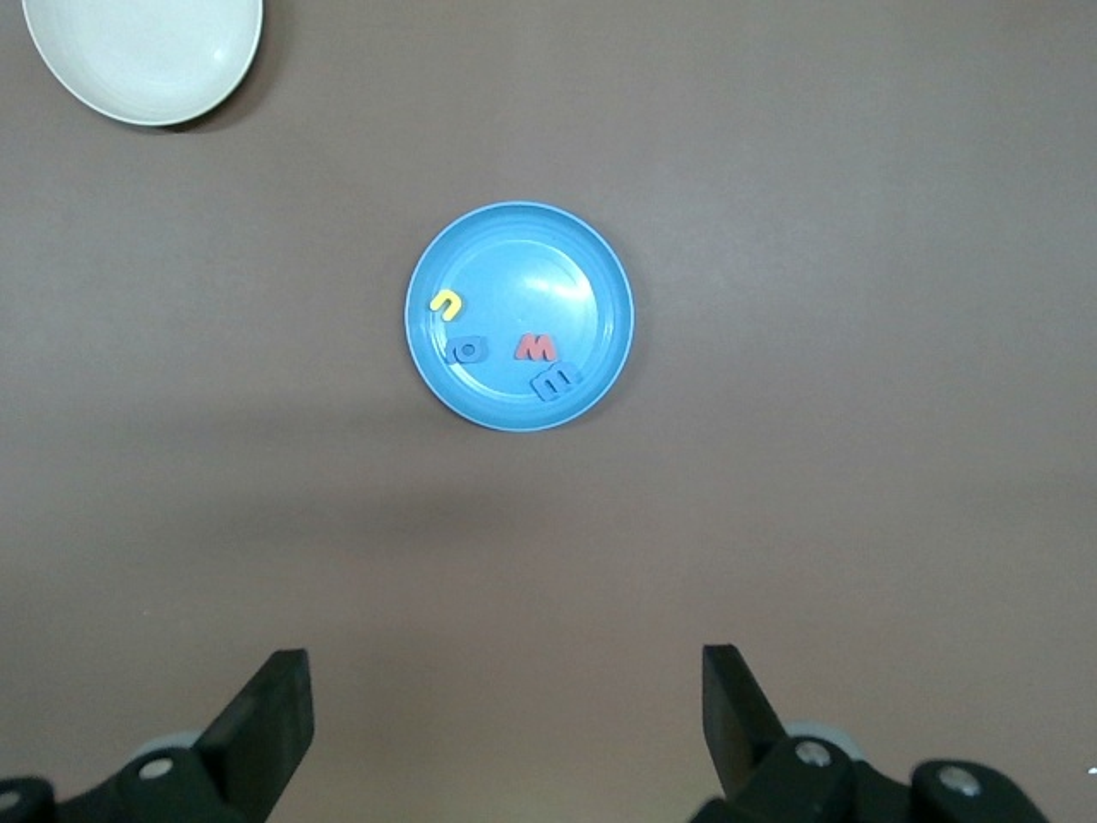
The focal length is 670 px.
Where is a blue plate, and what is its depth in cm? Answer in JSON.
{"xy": [520, 295], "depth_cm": 59.1}
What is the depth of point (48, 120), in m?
0.582
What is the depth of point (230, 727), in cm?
11.5
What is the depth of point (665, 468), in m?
0.616
